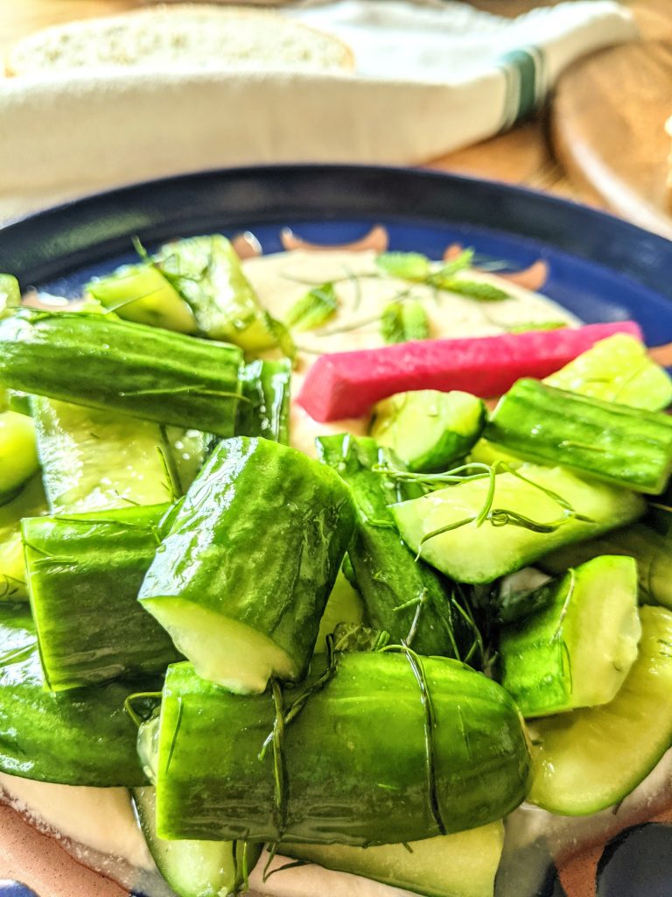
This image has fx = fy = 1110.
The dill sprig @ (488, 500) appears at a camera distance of 17.6 cm.
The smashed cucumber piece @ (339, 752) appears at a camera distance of 15.2 cm.
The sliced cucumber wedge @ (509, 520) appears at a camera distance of 17.7 cm.
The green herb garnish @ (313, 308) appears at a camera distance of 26.8 cm.
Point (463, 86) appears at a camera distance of 34.3 cm.
